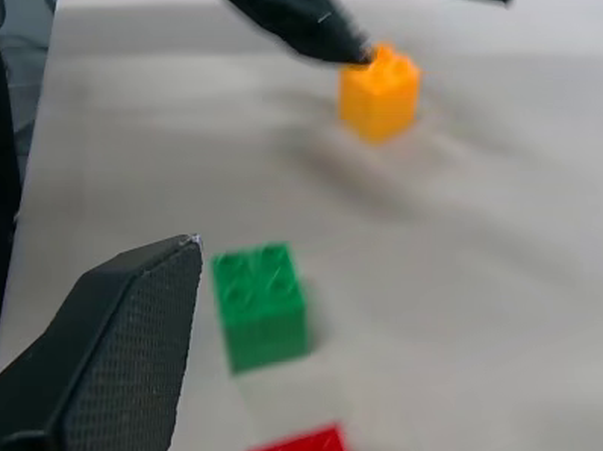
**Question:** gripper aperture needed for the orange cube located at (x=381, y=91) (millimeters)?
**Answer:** 40 millimeters wide.

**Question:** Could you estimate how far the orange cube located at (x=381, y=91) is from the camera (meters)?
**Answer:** 0.288 meters, roughly.

